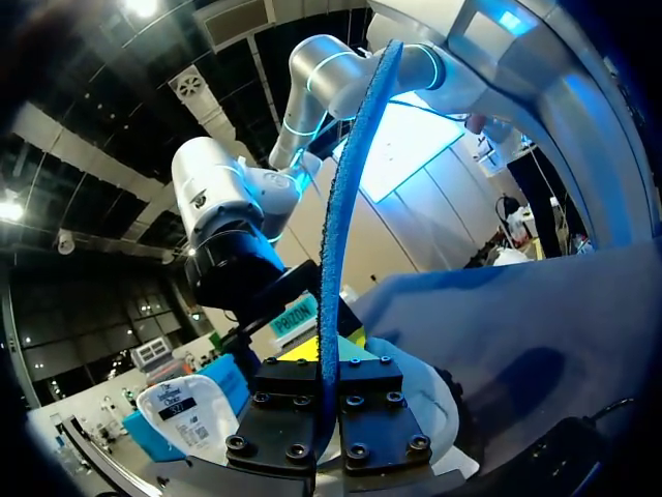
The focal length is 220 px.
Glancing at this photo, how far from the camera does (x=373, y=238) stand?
2.098 metres

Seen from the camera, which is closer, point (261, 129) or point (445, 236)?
point (445, 236)

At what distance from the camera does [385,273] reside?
2.091 meters

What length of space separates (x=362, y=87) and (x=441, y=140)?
162.2 cm

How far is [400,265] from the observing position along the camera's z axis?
2073 millimetres

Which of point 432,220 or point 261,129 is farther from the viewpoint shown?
point 261,129

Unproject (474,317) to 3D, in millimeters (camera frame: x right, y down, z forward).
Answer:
(202, 89, 248)

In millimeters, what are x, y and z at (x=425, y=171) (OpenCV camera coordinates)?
(1065, -910, 2136)

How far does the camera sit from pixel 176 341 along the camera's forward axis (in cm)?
561.7

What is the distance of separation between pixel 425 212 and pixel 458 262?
2.198 ft

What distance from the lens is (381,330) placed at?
1.472ft

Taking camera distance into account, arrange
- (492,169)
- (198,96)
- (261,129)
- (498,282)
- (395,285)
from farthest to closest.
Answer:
(261,129)
(198,96)
(492,169)
(395,285)
(498,282)

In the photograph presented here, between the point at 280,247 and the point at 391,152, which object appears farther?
the point at 280,247

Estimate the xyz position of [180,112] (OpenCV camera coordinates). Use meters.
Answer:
(-2.863, -2.715, 2.808)

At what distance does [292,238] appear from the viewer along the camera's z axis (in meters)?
2.260

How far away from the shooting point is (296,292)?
0.193m

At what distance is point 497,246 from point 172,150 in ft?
18.920

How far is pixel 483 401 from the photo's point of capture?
0.394 ft

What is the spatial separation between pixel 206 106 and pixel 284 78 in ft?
5.649

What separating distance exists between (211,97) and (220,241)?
4.583m

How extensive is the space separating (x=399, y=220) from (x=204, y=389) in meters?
2.144

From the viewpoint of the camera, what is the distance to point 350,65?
0.267 meters

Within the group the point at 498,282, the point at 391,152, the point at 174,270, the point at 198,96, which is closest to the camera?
the point at 498,282
